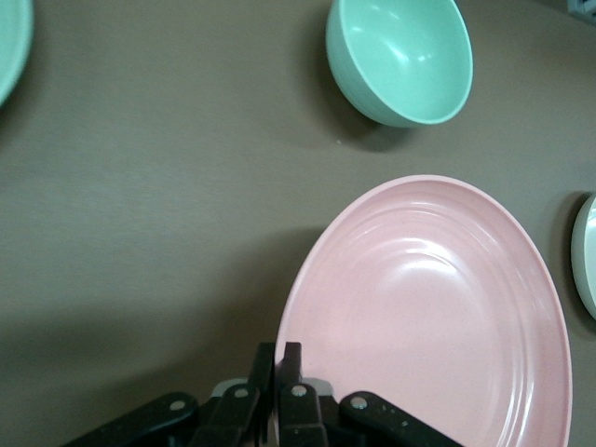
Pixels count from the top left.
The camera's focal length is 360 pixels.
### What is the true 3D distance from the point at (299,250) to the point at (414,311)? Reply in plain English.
Going straight from the point at (299,250) to the point at (414,311) covers 10.8 centimetres.

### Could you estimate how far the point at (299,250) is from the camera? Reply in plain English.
The scene depth at the point at (299,250) is 27.5 centimetres.

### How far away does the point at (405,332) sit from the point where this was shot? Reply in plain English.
Relative to the camera, the point at (405,332) sits at a depth of 18.6 centimetres.

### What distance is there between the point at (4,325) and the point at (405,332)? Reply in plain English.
Taking depth into account, the point at (4,325) and the point at (405,332) are 21.1 centimetres apart.

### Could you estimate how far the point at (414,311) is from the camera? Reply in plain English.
In camera coordinates, the point at (414,311) has a depth of 19.0 centimetres.

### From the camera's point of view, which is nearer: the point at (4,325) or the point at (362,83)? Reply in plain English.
Between the point at (4,325) and the point at (362,83), the one closer to the camera is the point at (4,325).

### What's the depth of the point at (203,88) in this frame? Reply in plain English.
The point at (203,88) is at a depth of 25.1 centimetres.

